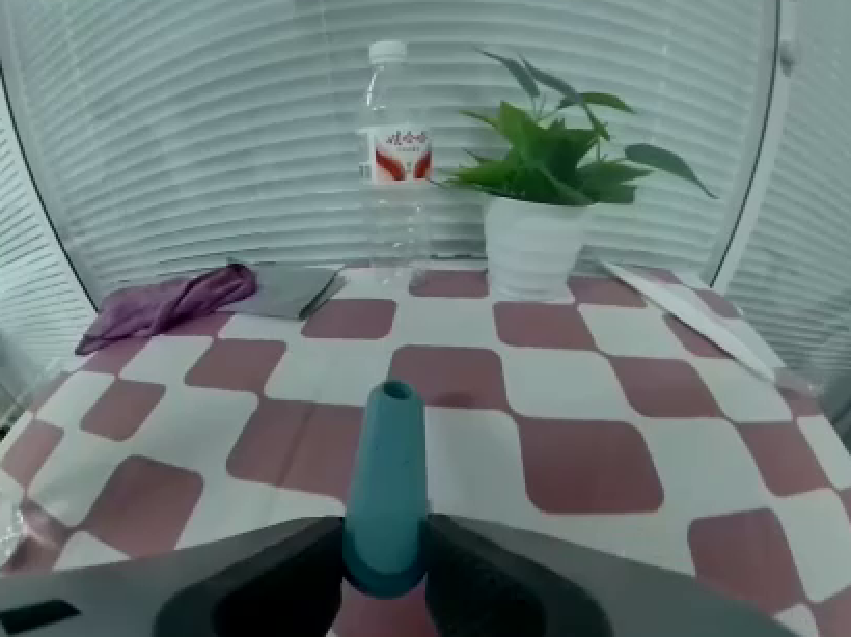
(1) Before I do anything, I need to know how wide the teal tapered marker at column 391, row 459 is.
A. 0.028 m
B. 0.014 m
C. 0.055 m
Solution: A
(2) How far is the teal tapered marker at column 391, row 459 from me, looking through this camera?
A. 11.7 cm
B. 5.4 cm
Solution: A
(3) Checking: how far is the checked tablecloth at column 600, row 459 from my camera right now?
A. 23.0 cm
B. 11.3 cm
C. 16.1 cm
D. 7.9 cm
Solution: C
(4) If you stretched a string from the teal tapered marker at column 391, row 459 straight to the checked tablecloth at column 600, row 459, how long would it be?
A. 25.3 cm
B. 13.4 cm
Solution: B
